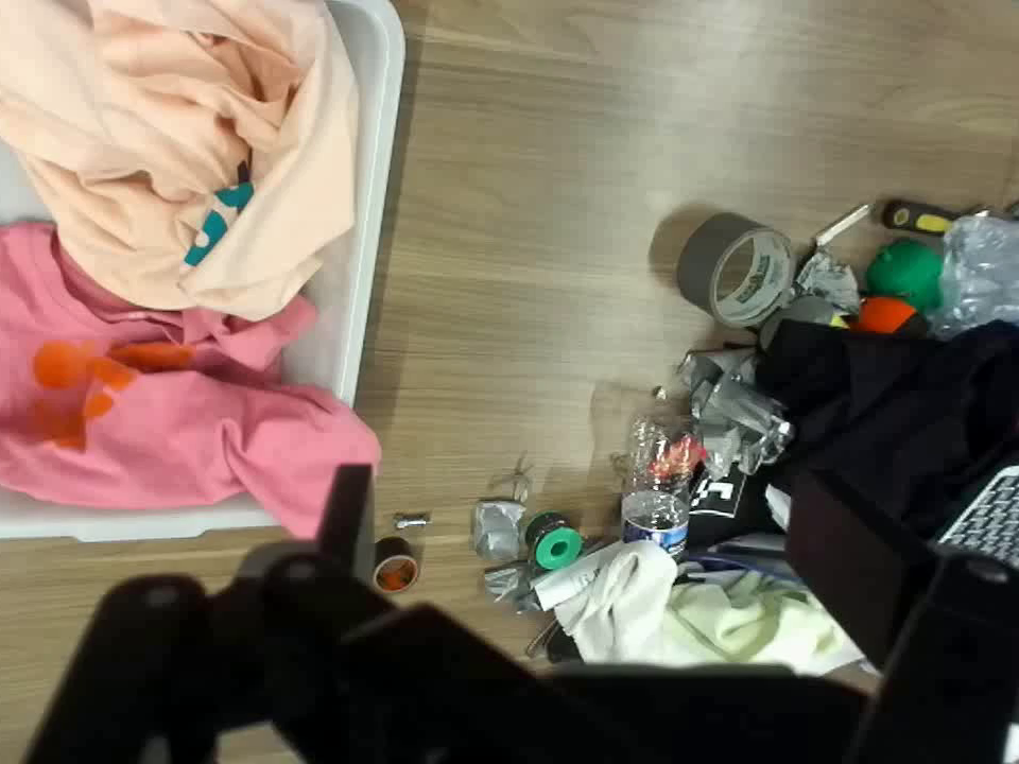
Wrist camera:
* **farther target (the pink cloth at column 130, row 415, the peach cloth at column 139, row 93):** the pink cloth
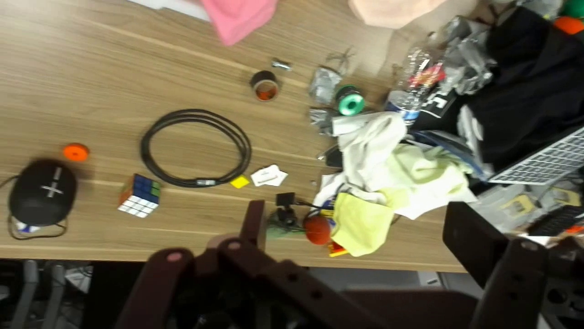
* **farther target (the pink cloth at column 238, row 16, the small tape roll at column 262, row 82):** the small tape roll
